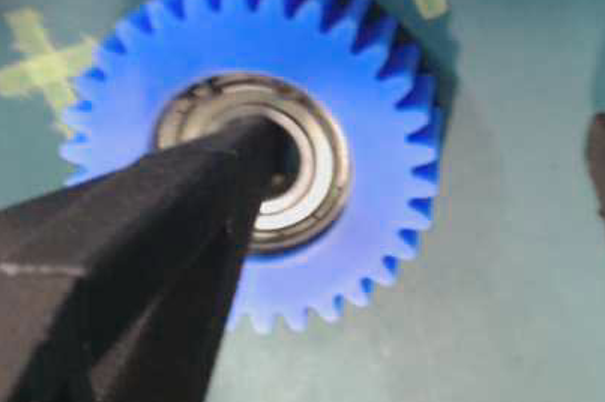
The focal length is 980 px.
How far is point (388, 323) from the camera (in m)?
0.196
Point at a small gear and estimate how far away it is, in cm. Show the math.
Location: (355, 86)
Edge pixels: (132, 12), (414, 255)
Apparent size = sqrt((414 - 132)^2 + (255 - 12)^2) = 372 px
Actual size ≈ 6.2 cm
Distance = focal length * actual size / apparent size = 980 * 6.2 / 372 = 16.3 cm
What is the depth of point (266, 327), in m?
0.175
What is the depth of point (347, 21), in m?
0.157
